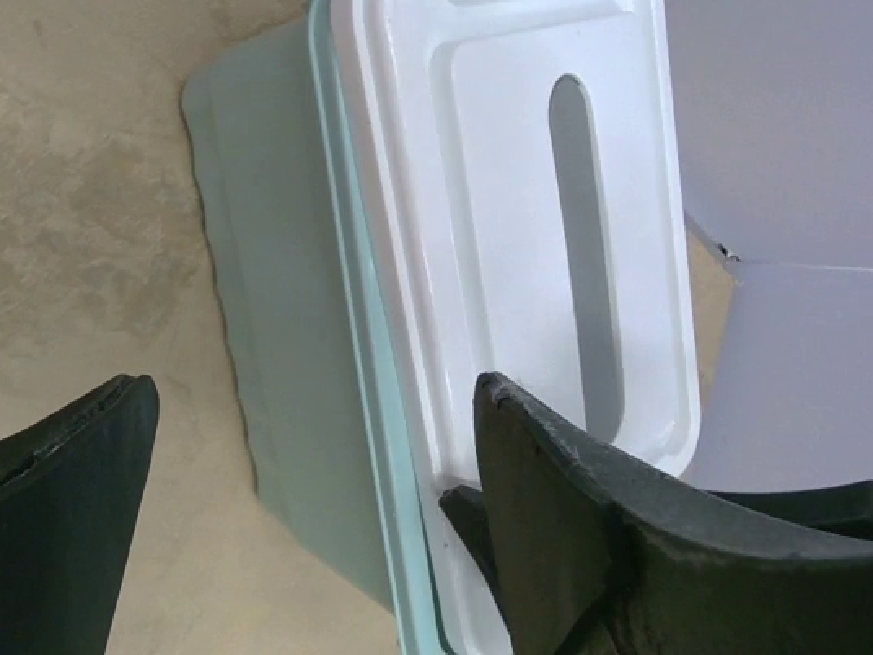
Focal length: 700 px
The side offset from the fingertips to the teal bin seen at (264, 100) works out to 25mm to the left.
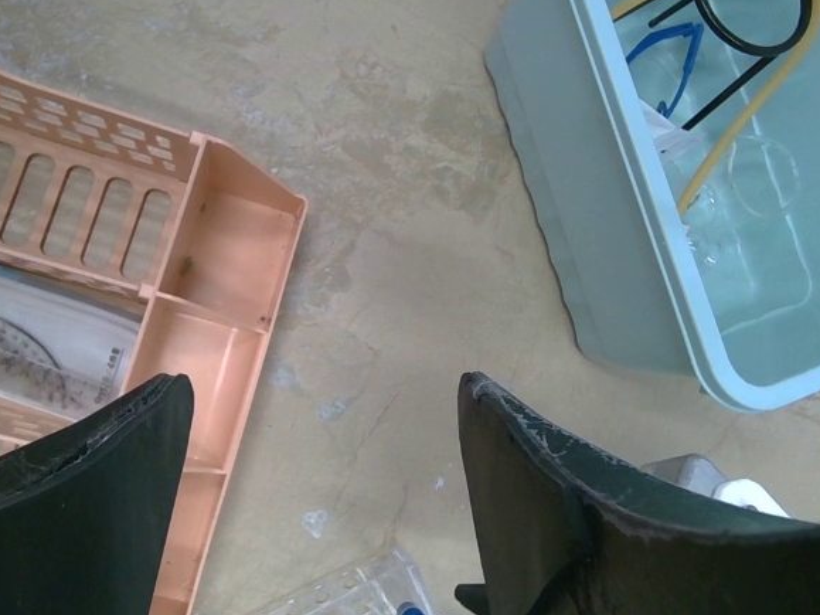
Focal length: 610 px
The side offset from the fingertips to the teal bin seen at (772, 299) works out to 320mm to the right.
